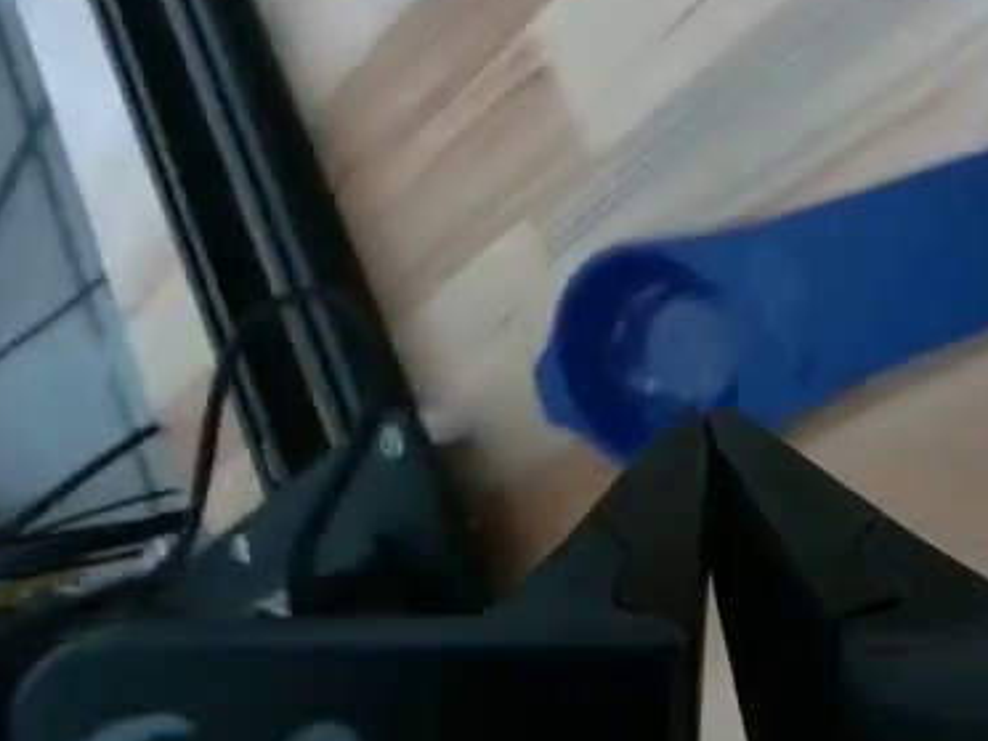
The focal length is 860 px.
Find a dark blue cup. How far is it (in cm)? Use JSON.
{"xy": [824, 304], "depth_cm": 17.2}
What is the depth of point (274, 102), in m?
0.306
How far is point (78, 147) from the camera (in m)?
0.424
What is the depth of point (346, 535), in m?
0.270
